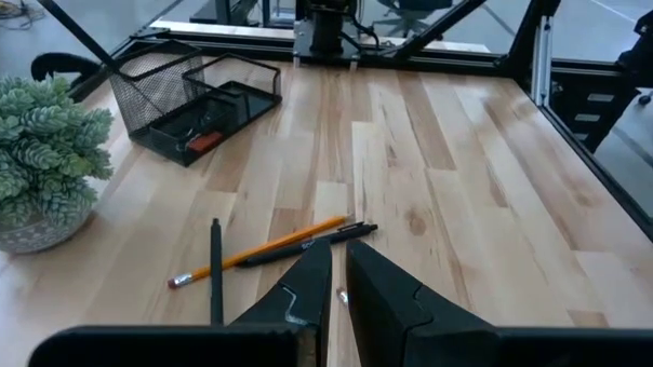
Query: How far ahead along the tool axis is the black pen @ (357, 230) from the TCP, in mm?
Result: 223
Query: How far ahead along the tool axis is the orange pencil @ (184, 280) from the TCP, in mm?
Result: 160
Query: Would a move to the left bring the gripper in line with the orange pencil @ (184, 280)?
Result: Yes.
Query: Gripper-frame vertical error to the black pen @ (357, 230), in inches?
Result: down 3.8
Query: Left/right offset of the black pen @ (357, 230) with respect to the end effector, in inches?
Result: right 1.3
